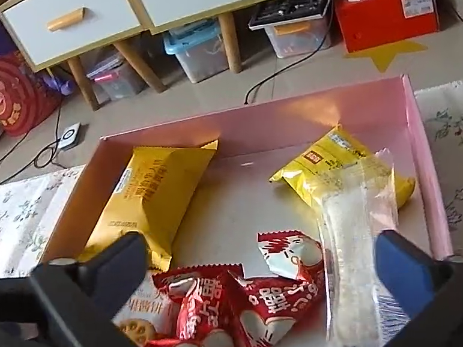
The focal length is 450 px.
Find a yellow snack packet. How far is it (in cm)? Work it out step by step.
Pixel: (152, 196)
Edge pixels: (115, 187), (184, 215)
Span in pixels = sqrt((184 - 115)^2 + (215 - 187)^2) = 74 px
Physical span: about 5.1 cm
Distance = focal length * physical span / span in pixels = 450 * 5.1 / 74 = 31.0 cm
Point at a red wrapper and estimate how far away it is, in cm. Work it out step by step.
Pixel: (292, 255)
Edge pixels: (262, 254), (322, 254)
Span in pixels = 322 - 262 = 60 px
Physical span: about 3.1 cm
Distance = focal length * physical span / span in pixels = 450 * 3.1 / 60 = 23.2 cm
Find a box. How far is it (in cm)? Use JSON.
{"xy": [235, 203], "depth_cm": 31.9}
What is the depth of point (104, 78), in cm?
118.3
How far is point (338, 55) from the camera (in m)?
1.03
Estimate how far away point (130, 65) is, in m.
1.18
